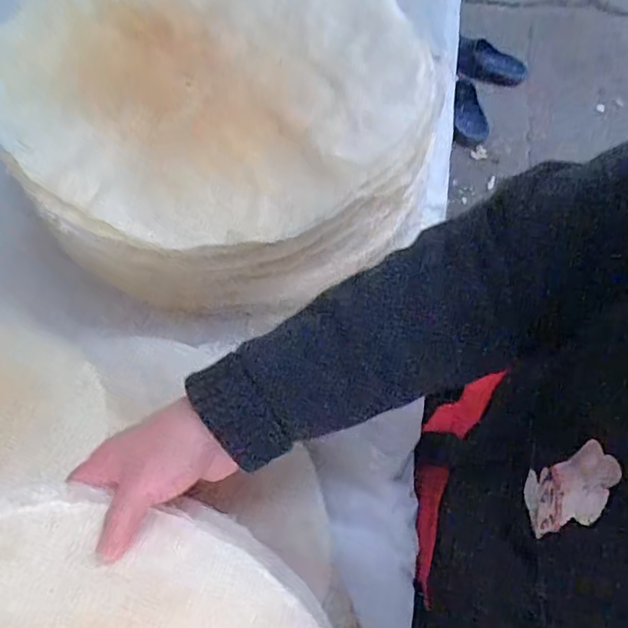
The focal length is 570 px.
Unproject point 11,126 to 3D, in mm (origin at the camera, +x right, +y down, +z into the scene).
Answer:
(-231, -143, 450)

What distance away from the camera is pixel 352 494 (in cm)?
42.2

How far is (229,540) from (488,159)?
61.74 inches

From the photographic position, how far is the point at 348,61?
0.523m

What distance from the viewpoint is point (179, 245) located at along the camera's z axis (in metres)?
0.430

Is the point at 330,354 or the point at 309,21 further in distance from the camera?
the point at 309,21

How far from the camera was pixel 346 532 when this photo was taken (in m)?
0.411

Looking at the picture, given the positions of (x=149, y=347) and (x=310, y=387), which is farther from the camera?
(x=149, y=347)

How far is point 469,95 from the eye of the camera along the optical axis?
5.894 feet

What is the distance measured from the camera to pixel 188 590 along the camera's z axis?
0.336 meters

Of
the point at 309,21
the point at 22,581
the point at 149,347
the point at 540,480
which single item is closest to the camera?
the point at 540,480

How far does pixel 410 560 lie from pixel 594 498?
23.0cm

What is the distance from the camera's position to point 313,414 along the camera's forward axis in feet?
1.202

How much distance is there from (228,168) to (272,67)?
12.2cm

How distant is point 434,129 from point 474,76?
1.503m

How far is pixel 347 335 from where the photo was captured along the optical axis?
359 millimetres

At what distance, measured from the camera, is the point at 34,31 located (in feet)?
1.650

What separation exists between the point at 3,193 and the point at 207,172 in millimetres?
230

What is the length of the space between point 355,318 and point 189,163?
0.209 meters

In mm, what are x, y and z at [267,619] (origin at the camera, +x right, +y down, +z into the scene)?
(-27, 182, 333)

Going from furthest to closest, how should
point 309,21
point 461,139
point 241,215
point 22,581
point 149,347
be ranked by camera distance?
point 461,139
point 309,21
point 149,347
point 241,215
point 22,581

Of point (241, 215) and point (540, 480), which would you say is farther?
point (241, 215)

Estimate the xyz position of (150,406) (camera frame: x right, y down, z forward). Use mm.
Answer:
(-131, 75, 461)
